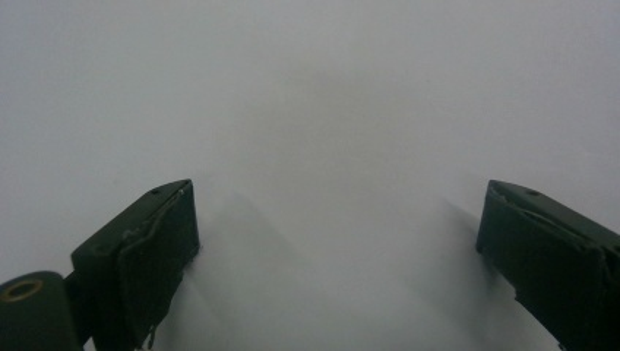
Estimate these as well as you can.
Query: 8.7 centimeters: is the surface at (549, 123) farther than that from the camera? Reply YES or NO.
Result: YES
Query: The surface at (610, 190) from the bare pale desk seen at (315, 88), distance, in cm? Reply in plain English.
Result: The straight-line distance between the surface at (610, 190) and the bare pale desk seen at (315, 88) is 12.2 centimeters.
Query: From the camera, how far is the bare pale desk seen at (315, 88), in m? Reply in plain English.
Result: The depth of the bare pale desk seen at (315, 88) is 0.138 meters.
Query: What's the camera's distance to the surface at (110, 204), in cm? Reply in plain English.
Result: Relative to the camera, the surface at (110, 204) sits at a depth of 11.3 centimeters.
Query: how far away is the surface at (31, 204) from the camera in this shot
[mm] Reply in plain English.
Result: Relative to the camera, the surface at (31, 204) sits at a depth of 116 millimeters.
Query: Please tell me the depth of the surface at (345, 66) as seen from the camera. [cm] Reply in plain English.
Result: Looking through the camera, the surface at (345, 66) is about 14.2 centimeters away.
